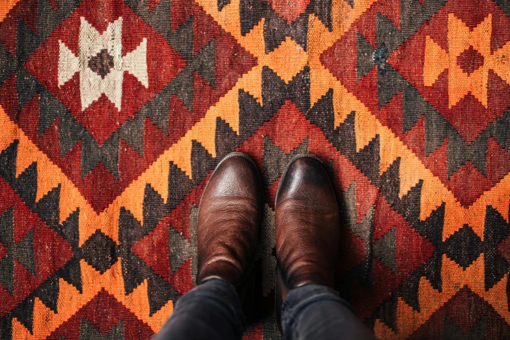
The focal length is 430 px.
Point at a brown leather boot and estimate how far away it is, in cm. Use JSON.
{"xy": [305, 227], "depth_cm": 68.0}
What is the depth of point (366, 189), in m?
0.70
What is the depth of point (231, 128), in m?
0.71
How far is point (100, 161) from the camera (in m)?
0.72
